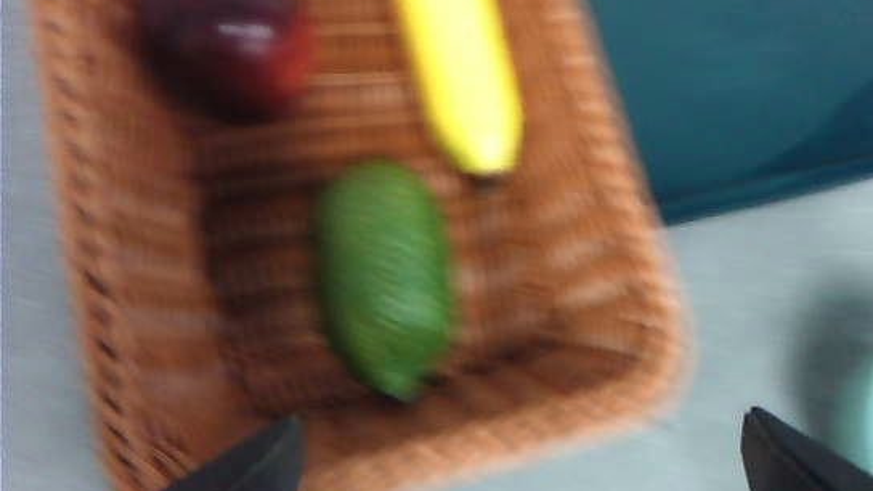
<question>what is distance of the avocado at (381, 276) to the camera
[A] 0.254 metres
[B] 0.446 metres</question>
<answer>A</answer>
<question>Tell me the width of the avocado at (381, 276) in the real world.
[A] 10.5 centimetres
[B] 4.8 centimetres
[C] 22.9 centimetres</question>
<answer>B</answer>
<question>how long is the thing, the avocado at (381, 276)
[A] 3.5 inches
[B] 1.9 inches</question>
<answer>A</answer>
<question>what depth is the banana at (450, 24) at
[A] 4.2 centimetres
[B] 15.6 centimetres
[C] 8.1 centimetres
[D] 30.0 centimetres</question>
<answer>D</answer>
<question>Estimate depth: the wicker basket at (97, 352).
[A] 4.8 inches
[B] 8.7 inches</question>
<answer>B</answer>
